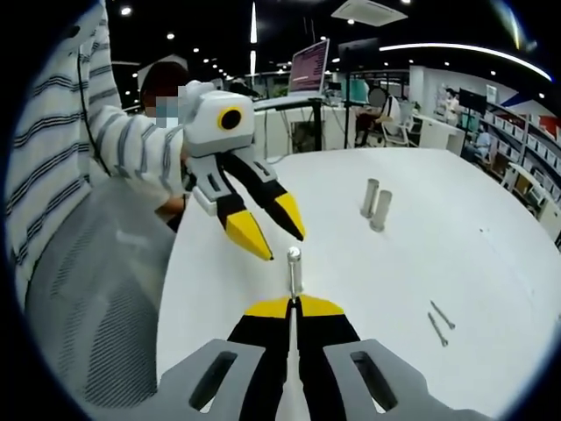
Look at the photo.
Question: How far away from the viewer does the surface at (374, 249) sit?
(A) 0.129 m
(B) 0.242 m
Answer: (B)

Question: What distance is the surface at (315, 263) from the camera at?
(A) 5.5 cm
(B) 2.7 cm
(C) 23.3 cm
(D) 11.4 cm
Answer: (C)

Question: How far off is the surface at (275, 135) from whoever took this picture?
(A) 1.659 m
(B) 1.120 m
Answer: (A)

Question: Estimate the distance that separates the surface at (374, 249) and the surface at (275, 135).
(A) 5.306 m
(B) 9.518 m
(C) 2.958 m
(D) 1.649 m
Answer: (D)

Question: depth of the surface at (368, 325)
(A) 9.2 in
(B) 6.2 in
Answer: (B)

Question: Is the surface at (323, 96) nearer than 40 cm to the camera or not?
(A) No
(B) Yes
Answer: (A)

